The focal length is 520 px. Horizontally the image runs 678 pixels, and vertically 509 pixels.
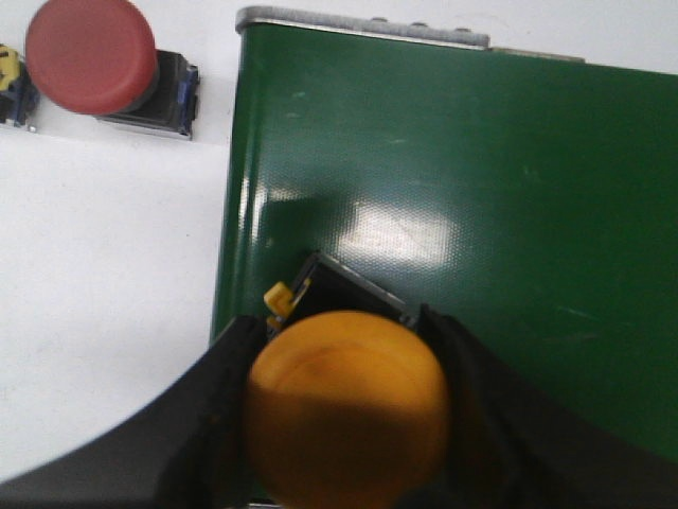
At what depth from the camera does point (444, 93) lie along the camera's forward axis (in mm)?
167

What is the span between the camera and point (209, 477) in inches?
2.99

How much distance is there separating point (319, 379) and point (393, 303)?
63 millimetres

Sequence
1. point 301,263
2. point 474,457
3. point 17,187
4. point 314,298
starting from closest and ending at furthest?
point 474,457
point 314,298
point 301,263
point 17,187

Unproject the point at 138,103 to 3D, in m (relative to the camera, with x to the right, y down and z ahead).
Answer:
(-0.067, -0.043, 0.175)

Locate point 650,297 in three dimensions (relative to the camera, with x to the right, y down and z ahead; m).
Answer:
(0.102, 0.022, 0.171)

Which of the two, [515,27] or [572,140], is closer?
[572,140]

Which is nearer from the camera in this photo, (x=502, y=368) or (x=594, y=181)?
(x=502, y=368)

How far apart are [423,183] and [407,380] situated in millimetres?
85

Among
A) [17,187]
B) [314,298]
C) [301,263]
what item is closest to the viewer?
[314,298]

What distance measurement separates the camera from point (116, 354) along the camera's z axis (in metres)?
0.23

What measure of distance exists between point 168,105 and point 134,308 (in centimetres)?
9.3

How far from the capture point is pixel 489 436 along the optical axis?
0.263 feet

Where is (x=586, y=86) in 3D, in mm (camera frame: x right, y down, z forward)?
(80, -47, 169)

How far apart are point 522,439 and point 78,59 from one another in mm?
155

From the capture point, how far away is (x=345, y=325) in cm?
10.2

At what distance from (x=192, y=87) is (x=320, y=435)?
165 millimetres

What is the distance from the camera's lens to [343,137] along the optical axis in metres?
0.17

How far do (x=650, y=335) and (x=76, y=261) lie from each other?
0.742 ft

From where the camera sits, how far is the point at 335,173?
0.17 metres

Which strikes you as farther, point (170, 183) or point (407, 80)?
point (170, 183)

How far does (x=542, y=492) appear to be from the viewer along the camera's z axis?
66 millimetres

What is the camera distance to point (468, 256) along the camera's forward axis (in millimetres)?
168
